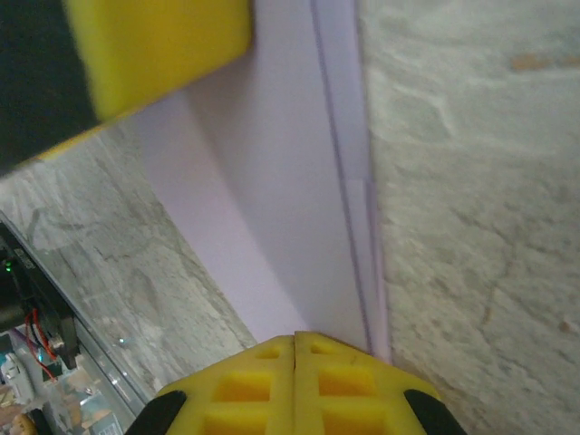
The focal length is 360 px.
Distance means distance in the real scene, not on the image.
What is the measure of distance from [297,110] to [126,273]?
5.60 inches

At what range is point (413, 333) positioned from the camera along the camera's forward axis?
77 mm

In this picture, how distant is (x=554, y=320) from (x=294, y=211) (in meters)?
0.056

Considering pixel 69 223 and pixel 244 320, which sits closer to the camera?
pixel 244 320

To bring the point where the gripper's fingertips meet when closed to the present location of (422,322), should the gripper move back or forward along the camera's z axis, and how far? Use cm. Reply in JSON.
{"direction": "back", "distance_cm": 1.9}

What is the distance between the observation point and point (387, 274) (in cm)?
7.7

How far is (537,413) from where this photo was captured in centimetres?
6.4

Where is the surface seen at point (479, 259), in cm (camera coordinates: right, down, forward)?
(3.4, 0.8, 6.3)

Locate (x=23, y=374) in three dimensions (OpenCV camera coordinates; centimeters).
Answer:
(-45.7, 26.7, 59.7)

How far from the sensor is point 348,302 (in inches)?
3.36

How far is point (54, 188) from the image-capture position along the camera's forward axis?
22.6 cm

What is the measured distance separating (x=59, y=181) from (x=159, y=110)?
13.8cm

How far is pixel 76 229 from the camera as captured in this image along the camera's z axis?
21.9 cm

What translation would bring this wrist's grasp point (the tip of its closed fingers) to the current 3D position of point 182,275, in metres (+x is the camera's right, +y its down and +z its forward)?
(-0.044, -0.013, 0.047)

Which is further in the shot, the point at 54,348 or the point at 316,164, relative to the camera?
the point at 54,348

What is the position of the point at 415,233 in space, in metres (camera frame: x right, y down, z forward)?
(0.025, 0.003, 0.070)

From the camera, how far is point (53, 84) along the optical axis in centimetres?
6.0

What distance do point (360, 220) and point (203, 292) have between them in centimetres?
7.8

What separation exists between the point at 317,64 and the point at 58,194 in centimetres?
21.5

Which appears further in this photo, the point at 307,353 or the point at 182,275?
the point at 182,275

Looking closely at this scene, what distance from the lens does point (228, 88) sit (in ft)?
0.309

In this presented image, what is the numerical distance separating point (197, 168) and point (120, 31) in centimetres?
5.6

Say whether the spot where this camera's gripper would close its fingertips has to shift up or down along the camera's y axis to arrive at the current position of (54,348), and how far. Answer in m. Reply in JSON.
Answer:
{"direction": "down", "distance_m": 0.084}

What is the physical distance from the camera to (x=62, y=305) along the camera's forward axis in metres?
0.293

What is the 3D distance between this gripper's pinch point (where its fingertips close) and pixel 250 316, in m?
0.027

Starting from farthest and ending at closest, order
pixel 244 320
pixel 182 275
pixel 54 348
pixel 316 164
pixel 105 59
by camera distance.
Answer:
pixel 54 348, pixel 182 275, pixel 244 320, pixel 316 164, pixel 105 59

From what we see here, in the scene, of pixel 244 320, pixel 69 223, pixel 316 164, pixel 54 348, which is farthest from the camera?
pixel 54 348
